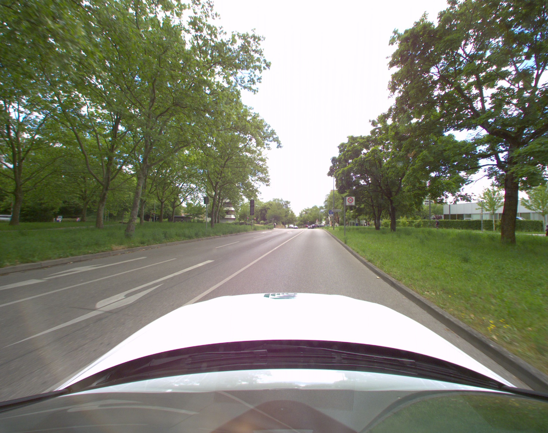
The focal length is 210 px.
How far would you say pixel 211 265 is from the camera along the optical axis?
668 cm

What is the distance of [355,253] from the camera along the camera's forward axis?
816 cm

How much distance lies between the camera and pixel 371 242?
10.9 m

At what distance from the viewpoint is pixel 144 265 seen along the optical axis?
262 inches

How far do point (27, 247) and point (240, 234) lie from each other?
13551 millimetres

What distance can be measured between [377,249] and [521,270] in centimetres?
395

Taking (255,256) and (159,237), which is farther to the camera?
(159,237)

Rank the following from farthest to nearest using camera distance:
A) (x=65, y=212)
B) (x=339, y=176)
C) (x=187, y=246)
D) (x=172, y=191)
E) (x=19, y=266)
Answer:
1. (x=65, y=212)
2. (x=172, y=191)
3. (x=339, y=176)
4. (x=187, y=246)
5. (x=19, y=266)

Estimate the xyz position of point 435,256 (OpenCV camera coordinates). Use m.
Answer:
(5.16, 1.32, 6.70)

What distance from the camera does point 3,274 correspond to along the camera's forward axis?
546 cm

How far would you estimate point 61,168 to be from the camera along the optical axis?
2524cm

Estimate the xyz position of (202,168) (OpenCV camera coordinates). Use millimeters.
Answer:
(-4174, -2559, 11314)

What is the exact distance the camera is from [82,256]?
24.2ft

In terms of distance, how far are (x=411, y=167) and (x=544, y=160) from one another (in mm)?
3896

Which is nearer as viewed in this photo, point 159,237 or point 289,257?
point 289,257

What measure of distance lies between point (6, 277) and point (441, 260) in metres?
11.6

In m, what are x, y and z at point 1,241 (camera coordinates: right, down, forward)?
(-10.43, 0.99, 7.73)

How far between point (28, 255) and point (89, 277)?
3.11 m

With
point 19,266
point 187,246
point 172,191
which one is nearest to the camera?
point 19,266

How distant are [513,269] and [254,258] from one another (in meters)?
7.25

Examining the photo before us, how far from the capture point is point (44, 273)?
5674 mm

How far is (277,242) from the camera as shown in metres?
13.0
